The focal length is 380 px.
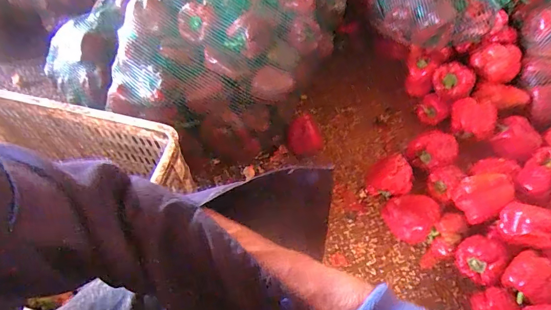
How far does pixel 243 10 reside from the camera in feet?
2.687

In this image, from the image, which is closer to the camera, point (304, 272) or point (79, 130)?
point (304, 272)

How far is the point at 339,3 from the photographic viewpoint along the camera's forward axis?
959 mm

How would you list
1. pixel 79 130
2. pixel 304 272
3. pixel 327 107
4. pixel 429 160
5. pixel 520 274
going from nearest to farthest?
1. pixel 304 272
2. pixel 520 274
3. pixel 79 130
4. pixel 429 160
5. pixel 327 107

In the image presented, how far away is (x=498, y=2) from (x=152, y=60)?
0.831m

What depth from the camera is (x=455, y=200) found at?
2.698ft

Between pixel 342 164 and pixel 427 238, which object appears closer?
pixel 427 238

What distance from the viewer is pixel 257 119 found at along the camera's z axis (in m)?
0.827

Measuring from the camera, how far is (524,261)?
27.57 inches

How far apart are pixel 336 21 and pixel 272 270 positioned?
0.845 m

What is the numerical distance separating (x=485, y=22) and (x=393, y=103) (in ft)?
1.015

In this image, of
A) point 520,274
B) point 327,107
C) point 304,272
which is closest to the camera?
point 304,272

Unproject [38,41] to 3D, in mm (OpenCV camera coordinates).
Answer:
(-755, -363, 1219)

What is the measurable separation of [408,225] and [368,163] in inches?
8.37

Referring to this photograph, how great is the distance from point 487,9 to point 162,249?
972mm

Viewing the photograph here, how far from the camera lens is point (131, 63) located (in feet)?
2.579

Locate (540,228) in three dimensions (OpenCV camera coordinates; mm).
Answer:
(483, 135, 696)

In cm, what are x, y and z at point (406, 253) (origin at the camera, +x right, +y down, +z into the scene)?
(29.1, 22.0, 84.8)

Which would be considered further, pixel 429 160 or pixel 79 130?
pixel 429 160

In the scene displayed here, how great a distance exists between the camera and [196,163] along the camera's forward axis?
0.869 m

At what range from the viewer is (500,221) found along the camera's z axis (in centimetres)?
74.4

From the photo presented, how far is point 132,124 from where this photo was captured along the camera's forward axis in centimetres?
71.0

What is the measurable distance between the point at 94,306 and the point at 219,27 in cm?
59.3
